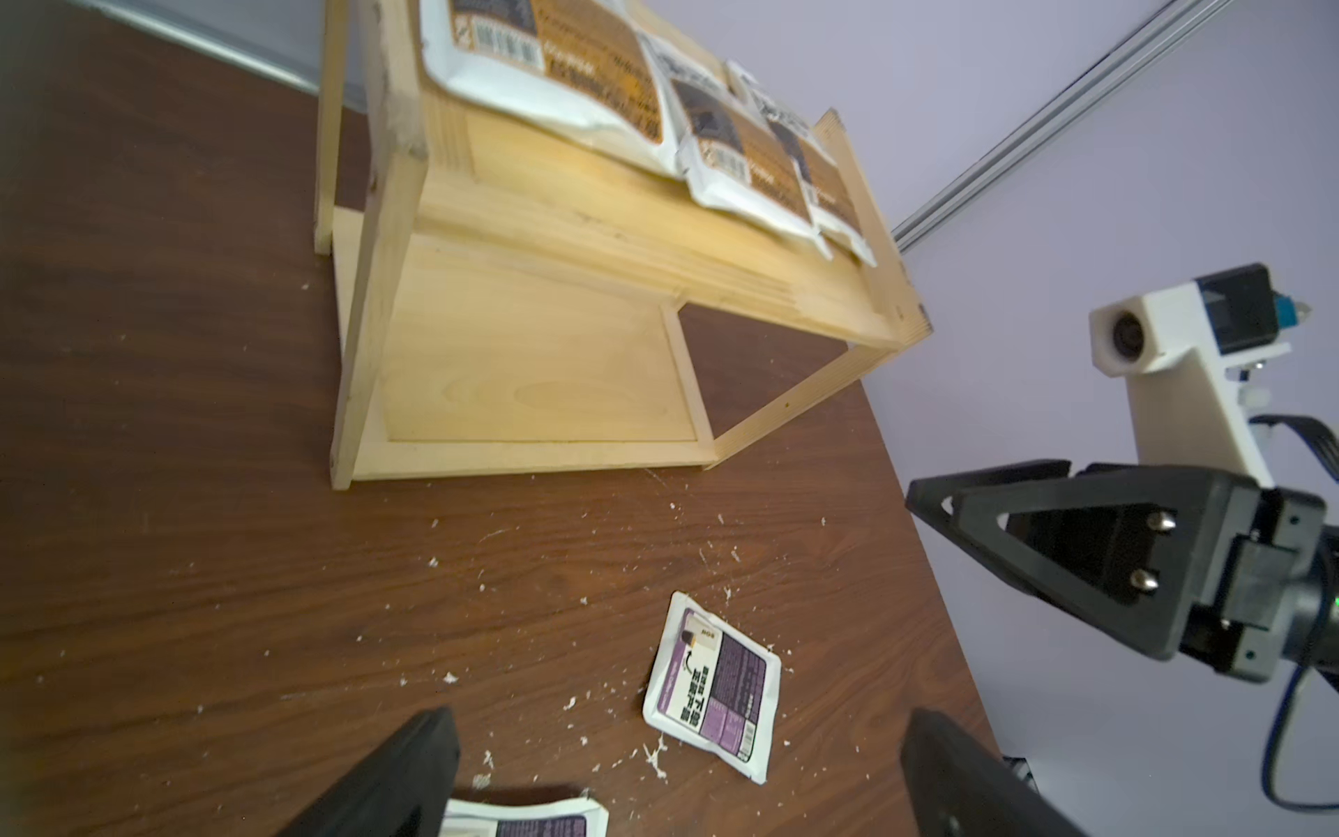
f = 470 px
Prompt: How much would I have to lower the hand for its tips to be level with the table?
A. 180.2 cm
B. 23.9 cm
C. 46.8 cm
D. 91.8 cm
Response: B

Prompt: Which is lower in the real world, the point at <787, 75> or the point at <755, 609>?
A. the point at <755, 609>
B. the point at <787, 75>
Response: A

